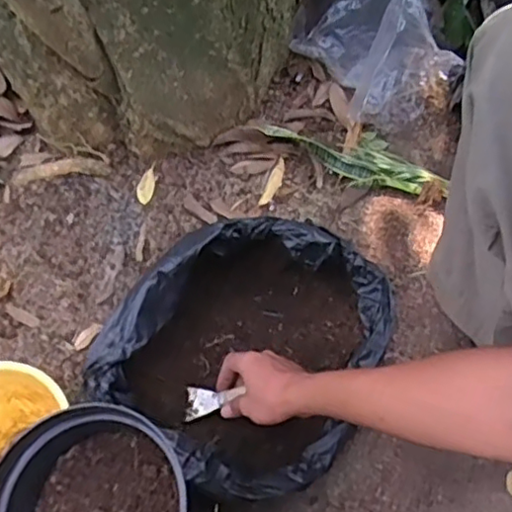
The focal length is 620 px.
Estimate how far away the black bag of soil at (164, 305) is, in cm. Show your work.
Edges: (369, 260), (189, 482)
Real span ≈ 33.5 cm
Span in pixels = √((369 − 189)² + (482 − 260)²) = 286 px
Distance from the camera = focal length × real span ÷ span in pixels = 620 × 33.5 ÷ 286 = 72.6 cm
